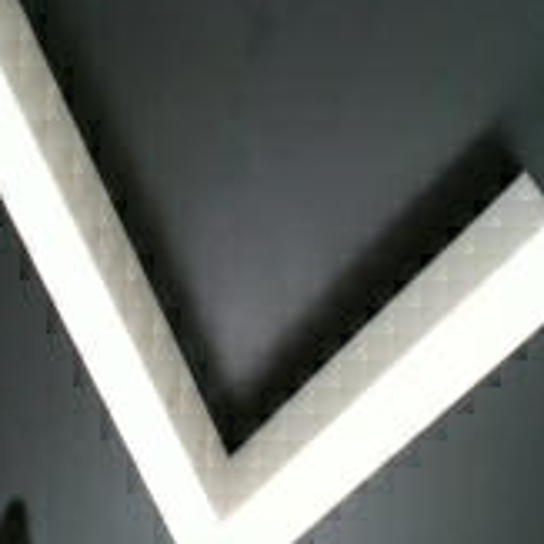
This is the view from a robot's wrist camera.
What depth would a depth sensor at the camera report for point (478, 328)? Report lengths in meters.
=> 0.204
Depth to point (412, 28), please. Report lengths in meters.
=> 0.208
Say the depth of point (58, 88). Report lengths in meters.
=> 0.216
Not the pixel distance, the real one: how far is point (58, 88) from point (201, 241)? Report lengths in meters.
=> 0.068
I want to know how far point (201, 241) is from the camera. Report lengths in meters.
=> 0.231
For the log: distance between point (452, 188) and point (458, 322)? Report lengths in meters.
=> 0.036
